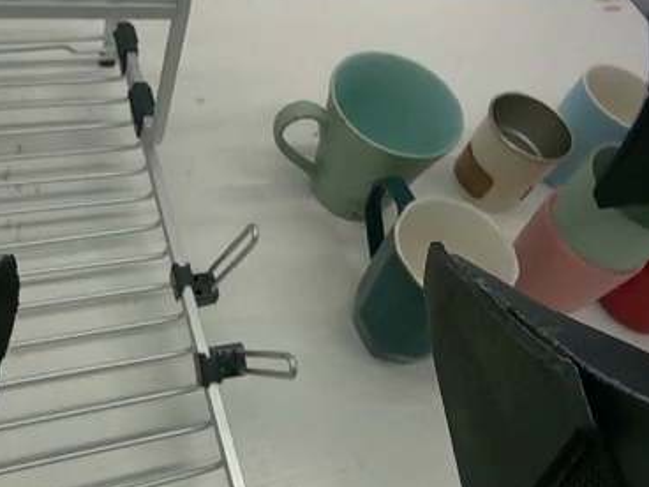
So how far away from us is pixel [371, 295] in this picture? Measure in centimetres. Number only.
47.2
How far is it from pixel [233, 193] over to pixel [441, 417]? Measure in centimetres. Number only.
23.0
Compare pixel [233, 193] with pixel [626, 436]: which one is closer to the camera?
pixel [626, 436]
